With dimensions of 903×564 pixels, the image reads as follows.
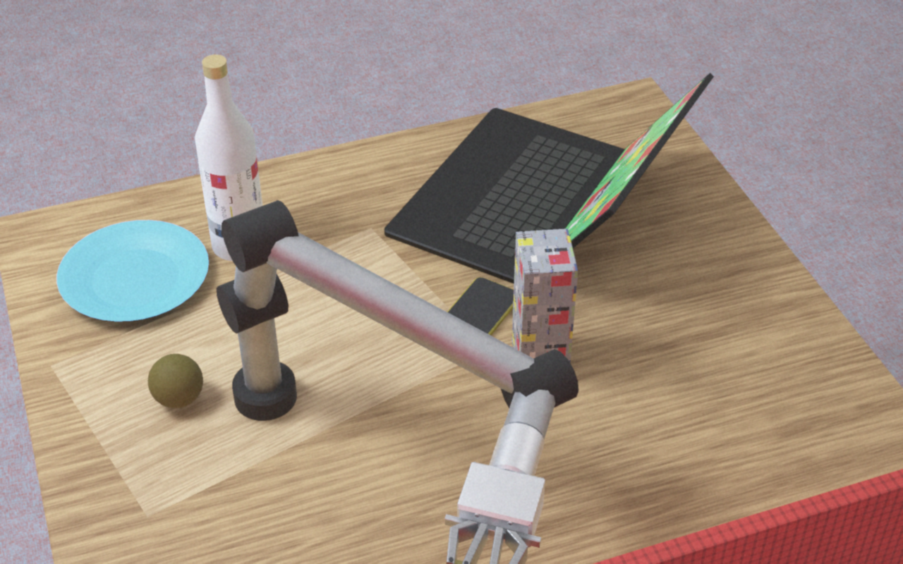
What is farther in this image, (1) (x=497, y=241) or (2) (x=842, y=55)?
(2) (x=842, y=55)

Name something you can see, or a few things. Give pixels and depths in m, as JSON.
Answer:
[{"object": "plate", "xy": [132, 270], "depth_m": 1.902}, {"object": "box", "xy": [544, 292], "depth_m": 1.650}]

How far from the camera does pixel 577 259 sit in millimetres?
1923

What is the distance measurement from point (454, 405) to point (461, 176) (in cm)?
43.5

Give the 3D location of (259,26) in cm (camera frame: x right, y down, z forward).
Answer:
(-53.7, -71.7, 393.0)

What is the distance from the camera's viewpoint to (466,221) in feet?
6.45

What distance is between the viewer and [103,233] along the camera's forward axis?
76.26 inches

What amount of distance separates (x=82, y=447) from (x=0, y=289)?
158.2 cm

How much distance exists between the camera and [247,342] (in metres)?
1.64

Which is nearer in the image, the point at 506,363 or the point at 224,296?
the point at 506,363

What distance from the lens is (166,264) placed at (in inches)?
75.25

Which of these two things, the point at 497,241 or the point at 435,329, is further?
the point at 497,241

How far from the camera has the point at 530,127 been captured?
2123 millimetres

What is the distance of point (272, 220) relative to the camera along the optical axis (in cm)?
147.3

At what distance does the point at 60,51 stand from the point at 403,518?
261.8 cm

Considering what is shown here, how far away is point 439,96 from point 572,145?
1632 millimetres

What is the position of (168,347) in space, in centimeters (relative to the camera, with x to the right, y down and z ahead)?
(-36.3, 8.5, 179.9)

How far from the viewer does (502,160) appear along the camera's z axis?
81.30 inches
